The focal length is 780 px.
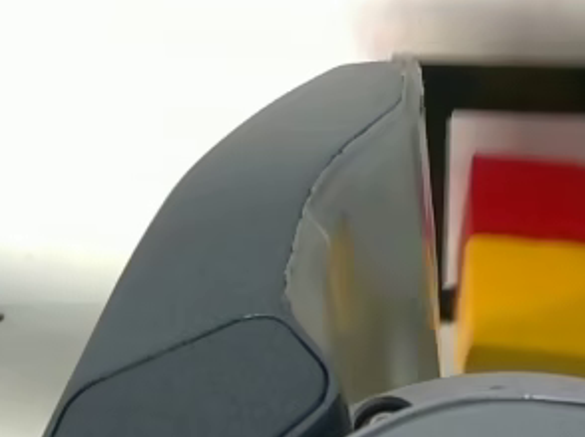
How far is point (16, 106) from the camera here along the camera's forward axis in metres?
0.261

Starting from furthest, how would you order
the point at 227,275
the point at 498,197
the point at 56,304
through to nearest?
the point at 56,304
the point at 498,197
the point at 227,275

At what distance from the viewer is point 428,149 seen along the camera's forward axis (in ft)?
0.789

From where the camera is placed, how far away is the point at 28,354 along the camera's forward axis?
0.335 metres

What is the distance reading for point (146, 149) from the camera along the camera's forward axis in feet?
0.857

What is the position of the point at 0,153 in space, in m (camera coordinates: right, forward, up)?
(-0.096, 0.273, 0.022)

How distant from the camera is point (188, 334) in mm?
78

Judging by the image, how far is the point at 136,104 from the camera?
9.88 inches

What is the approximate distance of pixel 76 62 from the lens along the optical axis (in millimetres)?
246

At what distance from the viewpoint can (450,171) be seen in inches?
9.58

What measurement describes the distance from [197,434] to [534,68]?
0.581ft

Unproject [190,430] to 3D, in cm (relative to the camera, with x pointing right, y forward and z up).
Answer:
(-0.8, 7.0, -1.8)

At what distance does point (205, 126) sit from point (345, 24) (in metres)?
0.058

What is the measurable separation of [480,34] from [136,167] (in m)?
0.122

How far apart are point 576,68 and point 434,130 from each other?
0.047 meters

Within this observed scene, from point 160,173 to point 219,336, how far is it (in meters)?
0.194

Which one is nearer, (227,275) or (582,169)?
(227,275)

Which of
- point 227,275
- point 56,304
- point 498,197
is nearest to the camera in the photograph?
point 227,275

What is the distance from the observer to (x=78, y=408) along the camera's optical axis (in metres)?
0.075

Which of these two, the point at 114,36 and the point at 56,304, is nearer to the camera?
the point at 114,36

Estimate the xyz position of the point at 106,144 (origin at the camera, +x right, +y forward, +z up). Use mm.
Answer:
(-59, 263, 25)
